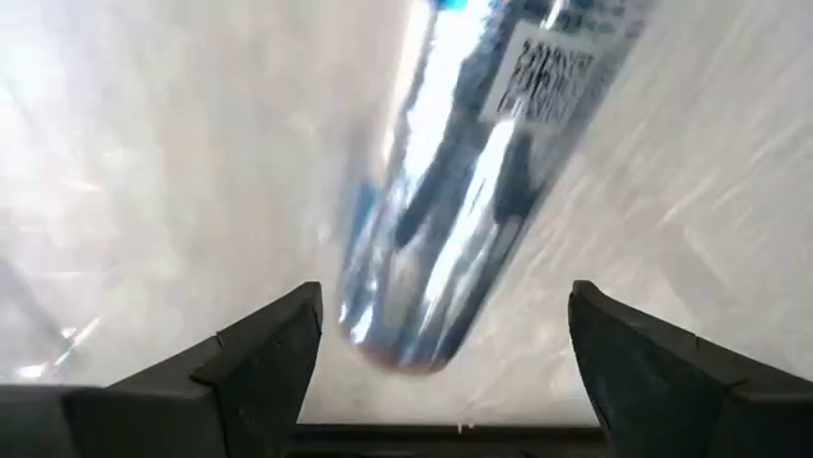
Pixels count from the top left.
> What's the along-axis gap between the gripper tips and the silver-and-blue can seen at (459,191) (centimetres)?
6.1
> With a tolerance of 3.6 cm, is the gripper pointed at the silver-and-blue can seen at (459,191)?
Yes.
